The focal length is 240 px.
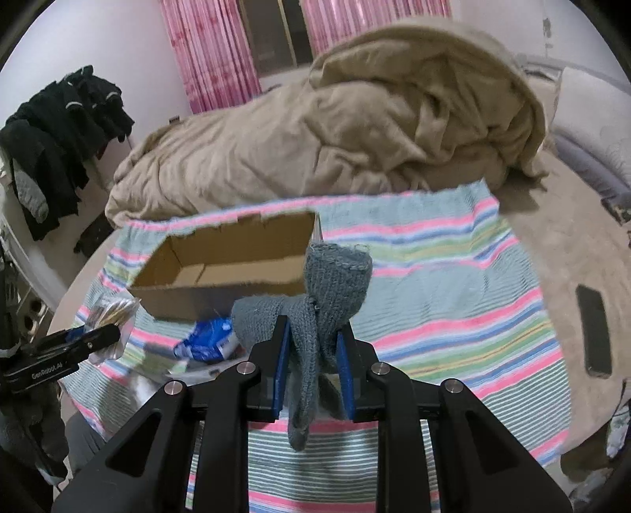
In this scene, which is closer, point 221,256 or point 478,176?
point 221,256

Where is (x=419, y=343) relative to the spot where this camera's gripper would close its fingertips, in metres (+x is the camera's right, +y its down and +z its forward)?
(0.102, 0.045, 0.078)

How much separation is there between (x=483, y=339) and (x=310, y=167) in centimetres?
36.2

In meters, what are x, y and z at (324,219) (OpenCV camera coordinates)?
(0.020, -0.063, 0.383)

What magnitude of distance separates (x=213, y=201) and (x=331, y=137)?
28.4 centimetres

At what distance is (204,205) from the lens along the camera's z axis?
1.639 ft

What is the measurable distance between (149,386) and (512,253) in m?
0.502

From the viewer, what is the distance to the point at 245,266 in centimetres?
34.8

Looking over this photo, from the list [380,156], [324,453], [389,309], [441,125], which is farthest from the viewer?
[380,156]

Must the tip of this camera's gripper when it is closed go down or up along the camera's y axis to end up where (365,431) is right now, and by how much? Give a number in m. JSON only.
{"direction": "down", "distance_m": 0.112}

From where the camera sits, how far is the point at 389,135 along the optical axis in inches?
13.89

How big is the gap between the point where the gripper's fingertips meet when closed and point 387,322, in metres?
0.137

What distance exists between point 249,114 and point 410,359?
66.0 centimetres

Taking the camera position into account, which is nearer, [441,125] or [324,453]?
[324,453]

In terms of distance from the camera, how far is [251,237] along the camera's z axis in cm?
32.6

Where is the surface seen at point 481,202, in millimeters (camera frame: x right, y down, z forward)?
(266, -88, 307)

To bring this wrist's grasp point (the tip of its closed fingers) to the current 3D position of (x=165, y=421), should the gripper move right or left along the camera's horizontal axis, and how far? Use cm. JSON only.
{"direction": "left", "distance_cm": 4.0}

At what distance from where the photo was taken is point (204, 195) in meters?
0.496

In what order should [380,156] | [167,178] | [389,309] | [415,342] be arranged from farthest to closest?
1. [167,178]
2. [380,156]
3. [389,309]
4. [415,342]

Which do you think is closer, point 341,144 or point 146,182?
point 341,144

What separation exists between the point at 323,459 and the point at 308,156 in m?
0.421

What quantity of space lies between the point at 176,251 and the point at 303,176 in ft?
0.824

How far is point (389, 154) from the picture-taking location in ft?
1.240

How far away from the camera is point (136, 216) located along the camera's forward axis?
2.023ft

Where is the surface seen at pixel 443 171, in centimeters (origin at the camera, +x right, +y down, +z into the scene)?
(24.7, -16.5, 38.7)

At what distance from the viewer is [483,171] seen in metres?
0.388

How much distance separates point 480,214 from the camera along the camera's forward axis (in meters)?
0.302
